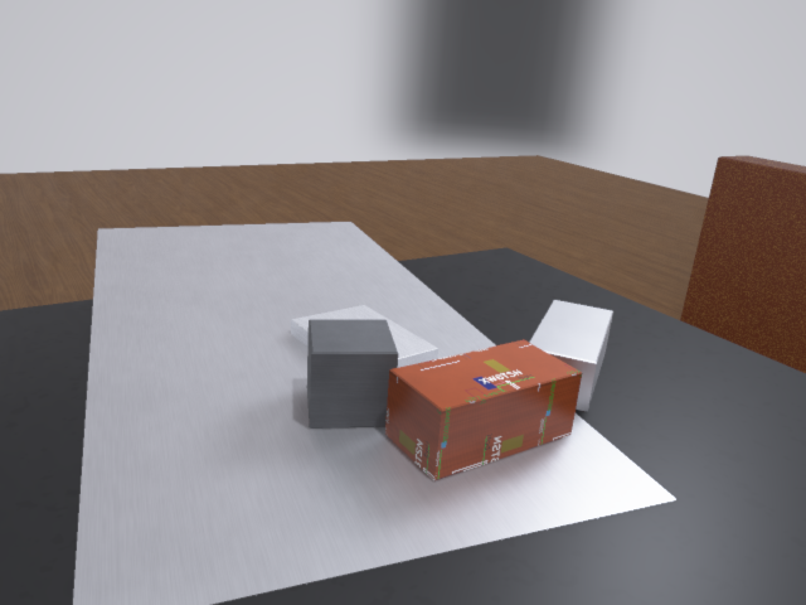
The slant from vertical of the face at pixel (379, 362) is 0°.
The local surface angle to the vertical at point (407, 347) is 90°.
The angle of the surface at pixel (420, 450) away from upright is 0°.
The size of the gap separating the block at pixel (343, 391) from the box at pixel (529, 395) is 0.6cm.
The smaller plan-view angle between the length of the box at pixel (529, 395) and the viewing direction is 56°.
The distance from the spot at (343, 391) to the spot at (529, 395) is 10.9cm.
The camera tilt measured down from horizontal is 21°.
